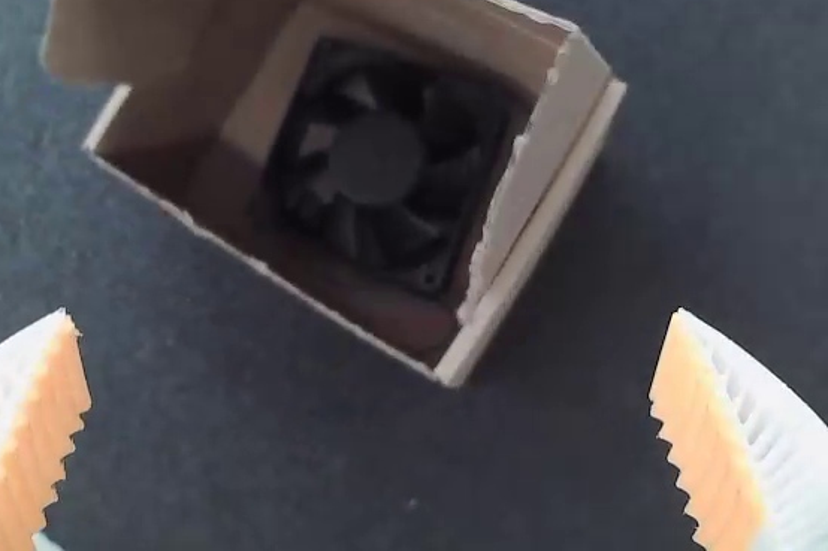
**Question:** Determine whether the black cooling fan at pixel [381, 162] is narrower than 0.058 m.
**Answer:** No.

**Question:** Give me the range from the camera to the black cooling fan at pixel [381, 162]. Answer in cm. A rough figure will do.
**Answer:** The camera is 36 cm from the black cooling fan at pixel [381, 162].

